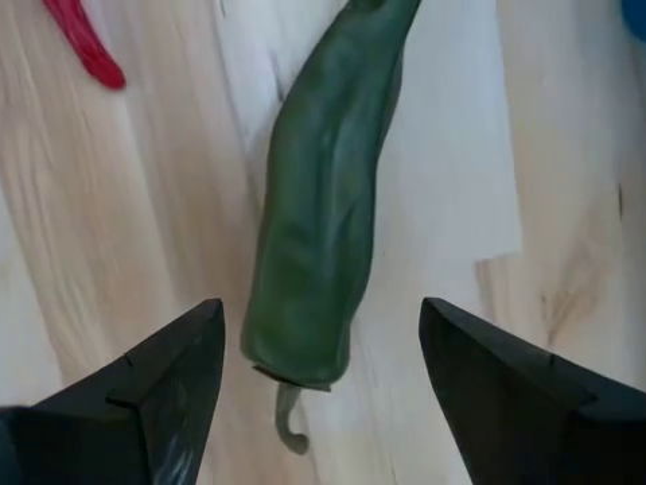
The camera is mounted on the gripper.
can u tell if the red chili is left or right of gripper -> Left.
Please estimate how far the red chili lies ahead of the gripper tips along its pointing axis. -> Roughly 48 millimetres.
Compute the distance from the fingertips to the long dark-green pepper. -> Roughly 27 millimetres.
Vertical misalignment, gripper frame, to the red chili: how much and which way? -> 68 millimetres up.
